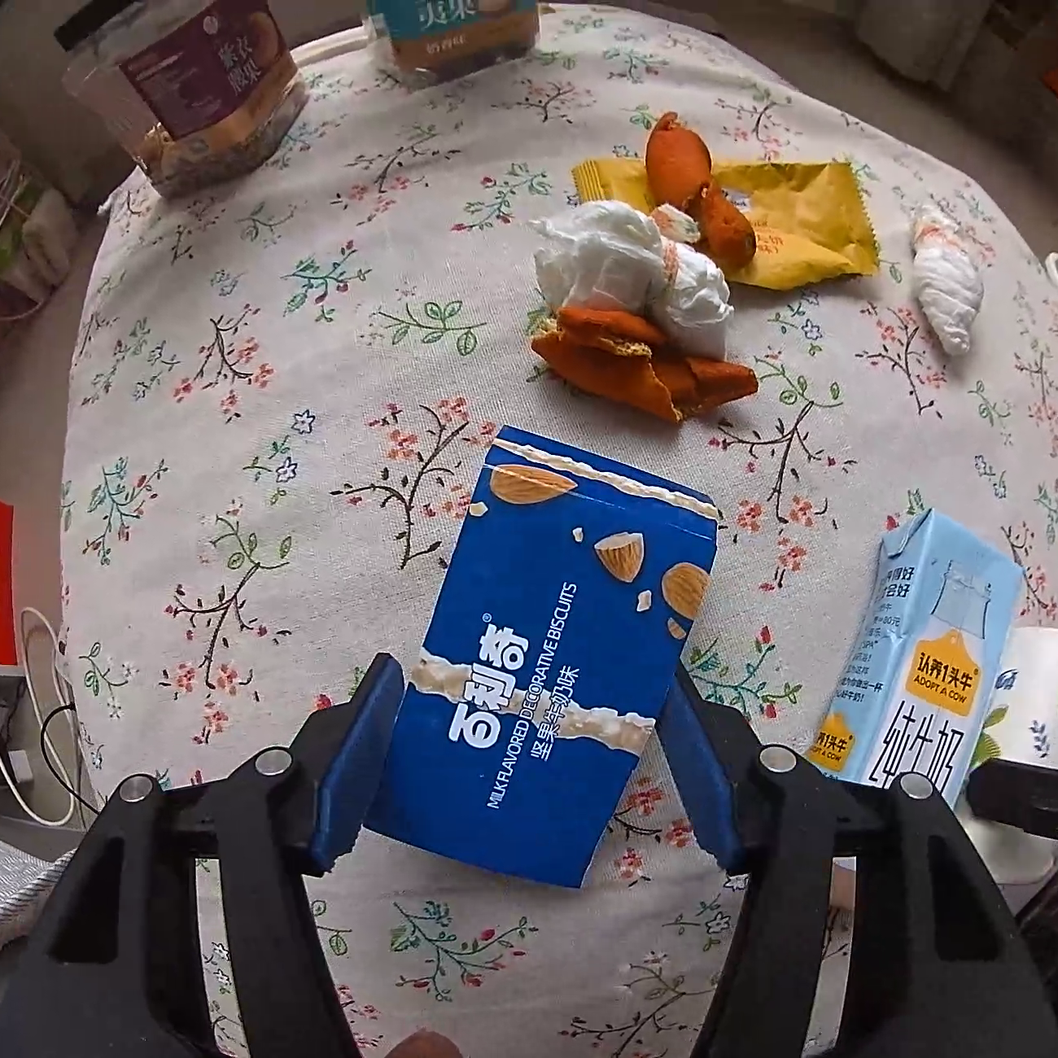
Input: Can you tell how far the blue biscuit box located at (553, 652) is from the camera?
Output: 10.2 cm
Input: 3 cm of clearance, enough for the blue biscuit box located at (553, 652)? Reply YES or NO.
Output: NO
